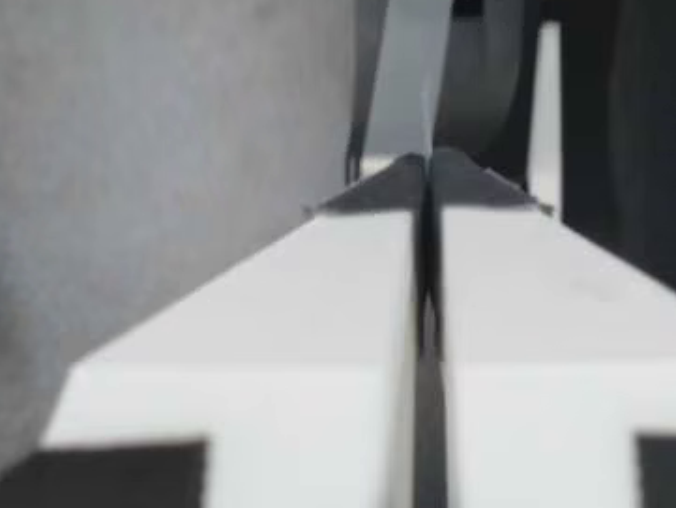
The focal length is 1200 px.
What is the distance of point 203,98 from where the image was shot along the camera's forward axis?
1.364 feet

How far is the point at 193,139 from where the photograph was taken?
0.416 meters

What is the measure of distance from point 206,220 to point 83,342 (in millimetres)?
63

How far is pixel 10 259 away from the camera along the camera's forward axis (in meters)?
0.438

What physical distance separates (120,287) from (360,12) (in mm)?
136

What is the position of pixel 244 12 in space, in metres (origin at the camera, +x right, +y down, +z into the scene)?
(-0.032, -0.084, 0.412)

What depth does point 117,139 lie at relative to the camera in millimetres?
426

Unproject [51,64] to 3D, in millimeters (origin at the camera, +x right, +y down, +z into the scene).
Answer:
(-104, -69, 437)

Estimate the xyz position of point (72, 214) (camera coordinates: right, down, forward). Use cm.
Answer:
(-9.4, -1.4, 43.1)

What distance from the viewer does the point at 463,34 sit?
1.137 feet

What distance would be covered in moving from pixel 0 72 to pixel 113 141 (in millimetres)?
55

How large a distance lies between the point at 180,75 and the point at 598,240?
0.157m

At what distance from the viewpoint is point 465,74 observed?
1.131ft

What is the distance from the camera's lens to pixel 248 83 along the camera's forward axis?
16.15 inches

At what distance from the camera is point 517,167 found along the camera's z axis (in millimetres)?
349

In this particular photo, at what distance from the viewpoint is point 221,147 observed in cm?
41.2

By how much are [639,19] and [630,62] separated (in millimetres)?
14

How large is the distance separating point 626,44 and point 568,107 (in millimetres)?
27
